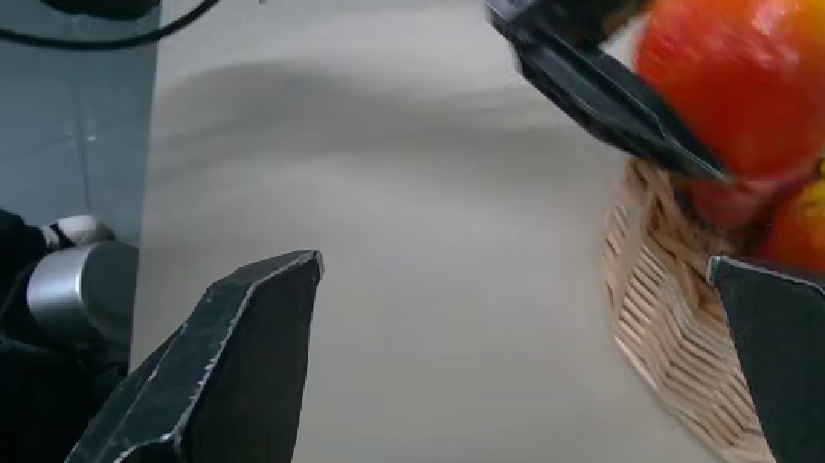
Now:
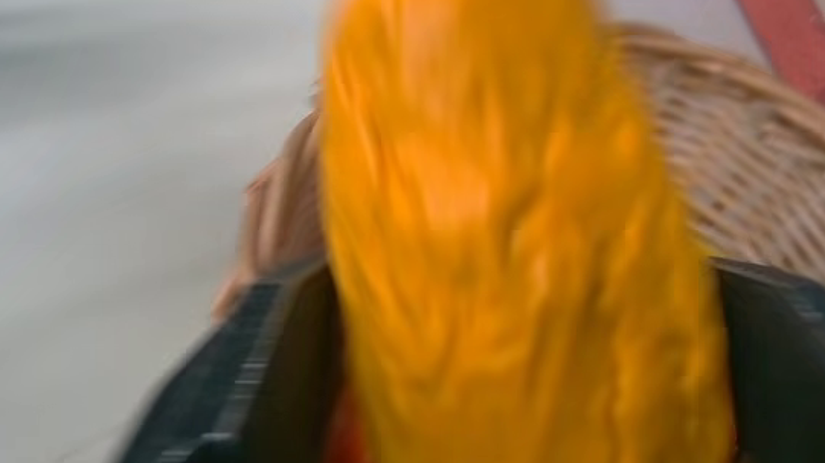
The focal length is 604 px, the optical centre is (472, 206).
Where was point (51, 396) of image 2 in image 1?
[465, 236]
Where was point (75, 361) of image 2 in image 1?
[477, 219]
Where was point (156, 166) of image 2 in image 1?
[513, 111]
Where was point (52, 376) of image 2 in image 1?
[465, 225]
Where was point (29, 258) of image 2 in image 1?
[445, 156]
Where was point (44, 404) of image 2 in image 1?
[462, 239]
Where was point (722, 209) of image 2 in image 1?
out of view
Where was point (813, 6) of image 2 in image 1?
out of view
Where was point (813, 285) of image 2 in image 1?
on the gripper
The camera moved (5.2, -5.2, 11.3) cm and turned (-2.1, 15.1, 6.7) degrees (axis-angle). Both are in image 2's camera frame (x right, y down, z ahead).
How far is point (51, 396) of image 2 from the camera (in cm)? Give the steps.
Same point in image 1: (465, 236)
Lens distortion: small
With the camera's turn undone = (465, 236) rotated by (2.1, -15.1, -6.7) degrees = (304, 225)
Disparity in x = 304 - 51 = 253 px
Pixels from centre = 304 - 472 = -168 px
Depth = (focal length * move right - pixels from centre * move ahead) / disparity = (604 * 5.2 - (-168) * 11.3) / 253 = (3140.8 - (-1898.4)) / 253 = 5039.2 / 253 = 19.9 cm
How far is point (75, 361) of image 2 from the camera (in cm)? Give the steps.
Same point in image 1: (477, 219)
Lens distortion: small
With the camera's turn undone = (477, 219) rotated by (2.1, -15.1, -6.7) degrees = (315, 206)
Disparity in x = 315 - 75 = 240 px
Pixels from centre = 315 - 472 = -157 px
Depth = (focal length * move right - pixels from centre * move ahead) / disparity = (604 * 5.2 - (-157) * 11.3) / 240 = (3140.8 - (-1774.1)) / 240 = 4914.9 / 240 = 20.5 cm
